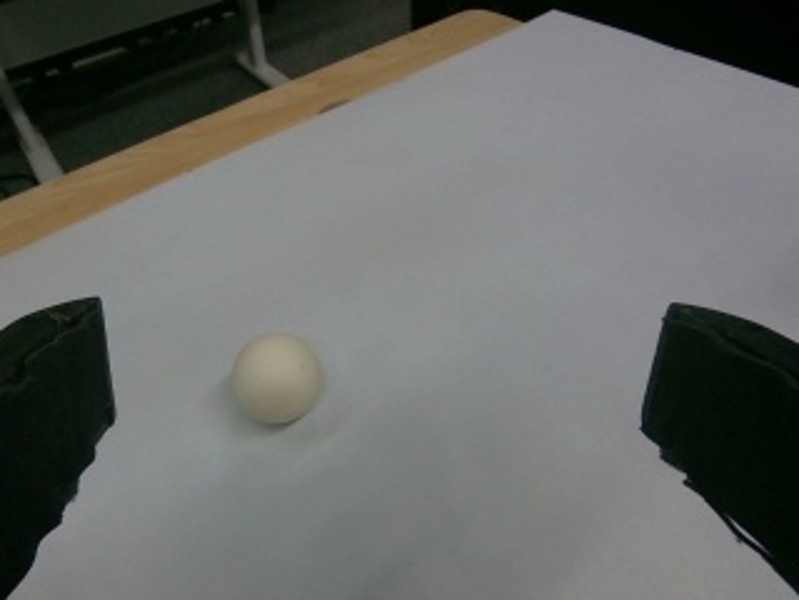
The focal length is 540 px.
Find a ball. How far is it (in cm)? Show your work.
Position in the image: (280, 376)
Endpoints: (235, 400), (318, 358)
Size in the image = sqrt((318 - 235)**2 + (400 - 358)**2) = 93 px
Actual size ~ 3.9 cm
Depth = focal length * actual size / size in the image = 540 * 3.9 / 93 = 22.6 cm
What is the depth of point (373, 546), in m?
0.209
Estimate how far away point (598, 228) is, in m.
0.318
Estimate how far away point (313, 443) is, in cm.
23.9
